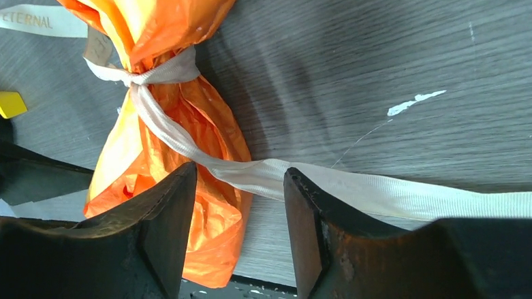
Prompt: How far left or right of the fingertips is the orange paper at pixel 157,9? (Unit: cm) Use signs: + is right.
Response: -3

Prompt: What lateral offset do the fingertips have to make up to be aligned with the yellow block at pixel 3,101? (Unit: cm) Use signs: + is right.
Response: -29

Prompt: Please estimate how far the orange paper at pixel 157,9 lies ahead of the gripper tips along its pointing axis. (Unit: cm)
Response: 3

